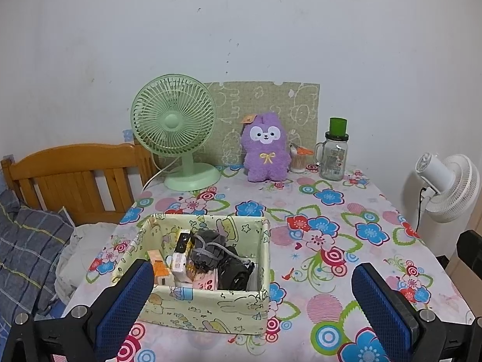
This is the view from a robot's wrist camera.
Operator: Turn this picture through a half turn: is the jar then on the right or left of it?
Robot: Left
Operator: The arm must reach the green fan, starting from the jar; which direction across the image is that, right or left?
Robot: Left
